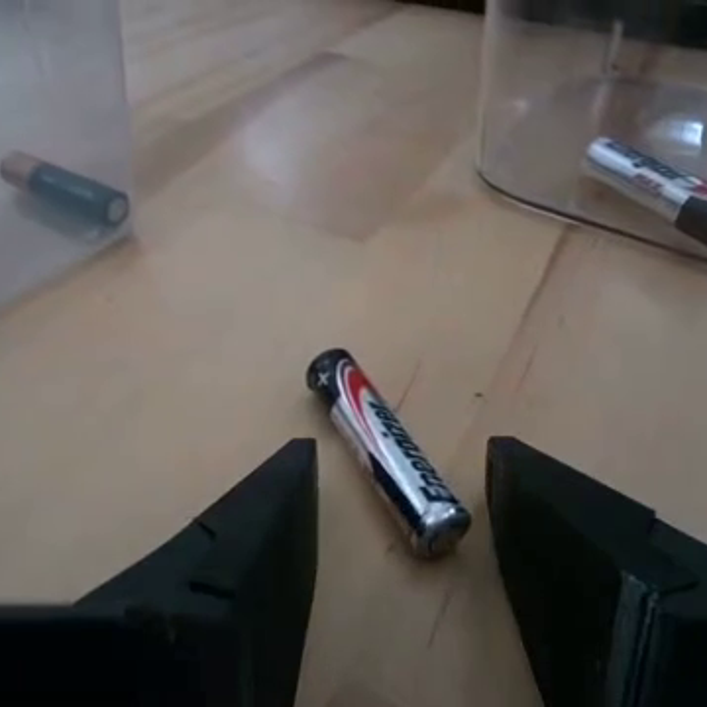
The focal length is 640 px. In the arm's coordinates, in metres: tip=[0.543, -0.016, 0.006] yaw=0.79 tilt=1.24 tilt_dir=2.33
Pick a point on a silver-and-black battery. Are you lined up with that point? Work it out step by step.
Silver-and-black battery: at (387, 452)
Spot straight below the gripper: (395, 469)
Error right in the picture ≈ -0.001 m
Error up in the picture ≈ 0.003 m
Picture right, in the arm's axes = (cos(yaw), sin(yaw)) = (cos(0.79), sin(0.79)) = (0.704, 0.710)
Picture up, in the arm's axes = (-sin(yaw), cos(yaw)) = (-0.710, 0.704)
Move = error right * picture right + error up * picture up = -0.001 * (0.704, 0.710) + 0.003 * (-0.710, 0.704) = (-0.003, 0.001) m
Target = tip + move = (0.543, -0.016) + (-0.003, 0.001) = (0.540, -0.015) m
Distance to move = sqrt((-0.003)^2 + 0.001^2) = 0.003 m
Lined up (within 0.02 m)? 0.003 < 0.02, so yes
